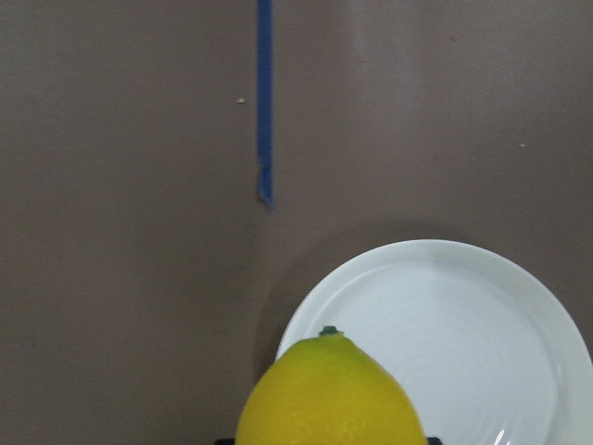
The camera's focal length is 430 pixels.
Q: the depth at the lemon located at (329, 400) in centimeters? Tell me briefly.
A: The estimated depth of the lemon located at (329, 400) from the camera is 13.4 centimeters.
Q: the depth at the surface at (224, 58) in centimeters? Tell me briefly.
A: The estimated depth of the surface at (224, 58) from the camera is 29.9 centimeters.
Q: the depth at the surface at (398, 421) in centimeters? Tell me briefly.
A: The estimated depth of the surface at (398, 421) from the camera is 13.7 centimeters.
Q: the depth at the surface at (234, 197) in centimeters? Tell me briefly.
A: The estimated depth of the surface at (234, 197) from the camera is 29.1 centimeters.
Q: the depth at the surface at (214, 100) in centimeters? Tell me briefly.
A: The estimated depth of the surface at (214, 100) from the camera is 29.6 centimeters.
Q: the depth at the surface at (387, 408) in centimeters? Tell me briefly.
A: The estimated depth of the surface at (387, 408) from the camera is 13.8 centimeters.
